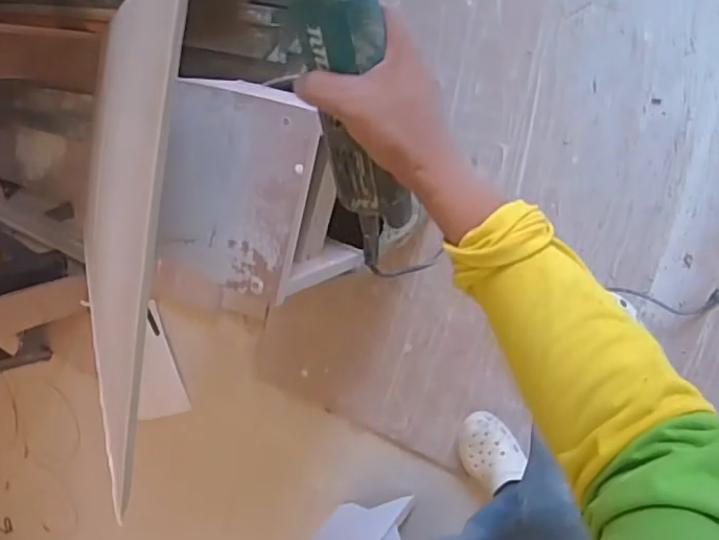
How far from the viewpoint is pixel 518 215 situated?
15.50 inches

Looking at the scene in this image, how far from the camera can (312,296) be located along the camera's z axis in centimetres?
136.0

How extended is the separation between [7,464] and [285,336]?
1343mm

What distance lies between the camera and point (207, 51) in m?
1.39

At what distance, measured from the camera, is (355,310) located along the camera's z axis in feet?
4.37

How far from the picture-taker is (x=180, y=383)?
1.56m

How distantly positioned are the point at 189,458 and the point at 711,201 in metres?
1.38

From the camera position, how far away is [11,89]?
161.1 centimetres

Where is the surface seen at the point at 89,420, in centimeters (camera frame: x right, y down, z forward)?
(-77.6, 42.4, 171.4)

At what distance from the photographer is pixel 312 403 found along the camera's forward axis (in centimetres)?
142.6

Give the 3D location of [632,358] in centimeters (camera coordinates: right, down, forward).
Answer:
(15.8, 4.2, 34.6)

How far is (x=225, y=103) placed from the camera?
698 mm

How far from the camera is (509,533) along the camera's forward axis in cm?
56.1

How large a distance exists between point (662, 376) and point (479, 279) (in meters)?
0.13

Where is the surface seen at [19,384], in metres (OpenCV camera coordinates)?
(-1.086, 0.343, 1.849)
